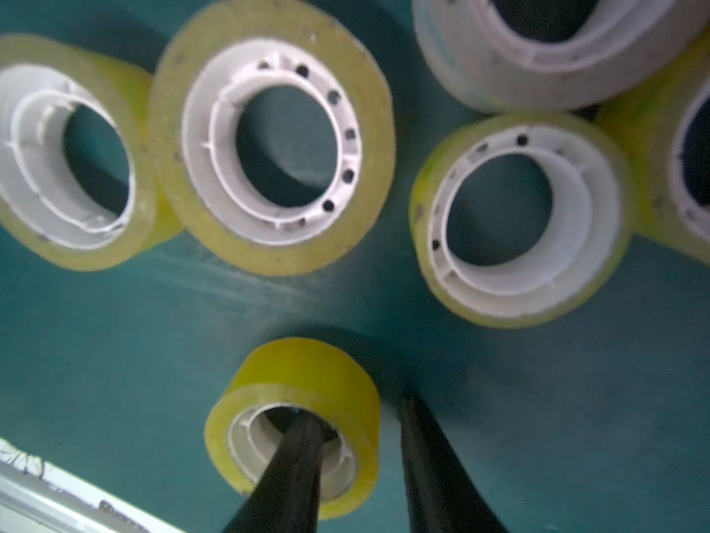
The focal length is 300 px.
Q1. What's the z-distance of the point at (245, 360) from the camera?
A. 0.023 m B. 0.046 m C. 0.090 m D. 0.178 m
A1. C.

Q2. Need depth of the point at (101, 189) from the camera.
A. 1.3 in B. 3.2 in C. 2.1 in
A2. B.

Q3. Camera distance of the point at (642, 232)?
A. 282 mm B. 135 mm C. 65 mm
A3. C.

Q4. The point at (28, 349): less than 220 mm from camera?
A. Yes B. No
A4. A.

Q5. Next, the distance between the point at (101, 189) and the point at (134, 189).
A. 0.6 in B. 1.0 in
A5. B.

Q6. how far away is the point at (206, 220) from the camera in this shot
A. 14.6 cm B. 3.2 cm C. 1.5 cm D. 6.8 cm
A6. D.

